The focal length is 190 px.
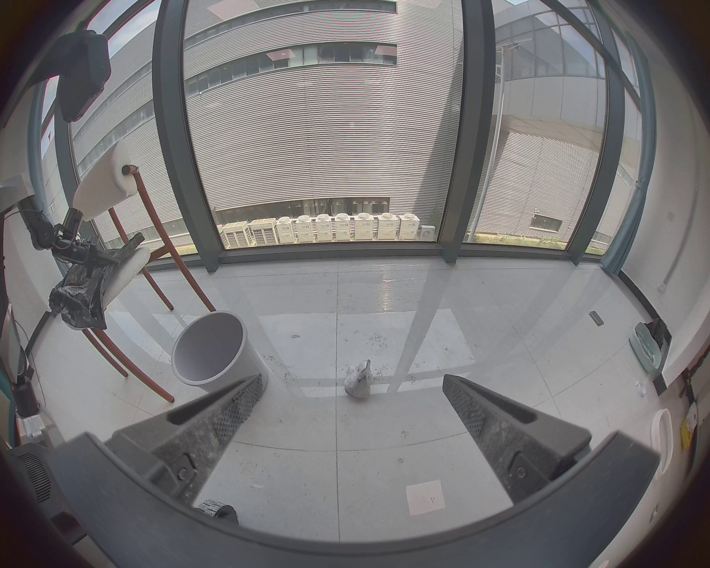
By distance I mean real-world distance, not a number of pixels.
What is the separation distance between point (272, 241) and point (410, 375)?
1.05 metres

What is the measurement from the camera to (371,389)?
1.858 feet

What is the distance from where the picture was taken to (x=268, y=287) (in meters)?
0.93

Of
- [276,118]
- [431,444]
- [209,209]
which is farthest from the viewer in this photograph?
[209,209]

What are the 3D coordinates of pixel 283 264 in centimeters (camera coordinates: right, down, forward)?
(-41.8, -12.0, 107.9)

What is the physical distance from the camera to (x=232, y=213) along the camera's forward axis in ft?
3.26

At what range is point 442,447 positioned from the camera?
1.350ft

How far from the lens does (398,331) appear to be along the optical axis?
28.82 inches

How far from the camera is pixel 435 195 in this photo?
1.00 metres

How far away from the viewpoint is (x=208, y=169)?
0.81 m

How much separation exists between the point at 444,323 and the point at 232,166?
131.6cm

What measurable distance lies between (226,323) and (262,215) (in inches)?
29.60

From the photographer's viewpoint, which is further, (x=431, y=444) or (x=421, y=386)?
(x=421, y=386)

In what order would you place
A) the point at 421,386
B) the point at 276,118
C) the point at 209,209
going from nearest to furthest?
the point at 421,386
the point at 276,118
the point at 209,209

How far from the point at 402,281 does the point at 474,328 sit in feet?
1.34

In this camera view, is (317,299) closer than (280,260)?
Yes

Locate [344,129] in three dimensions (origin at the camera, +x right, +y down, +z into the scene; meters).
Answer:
(-0.051, -0.758, 0.777)

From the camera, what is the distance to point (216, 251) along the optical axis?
3.390 ft

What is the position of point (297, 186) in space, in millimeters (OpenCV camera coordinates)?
(-311, -535, 940)

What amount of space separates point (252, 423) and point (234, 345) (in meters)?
0.26

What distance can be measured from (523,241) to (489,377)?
4.017ft

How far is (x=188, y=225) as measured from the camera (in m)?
0.82
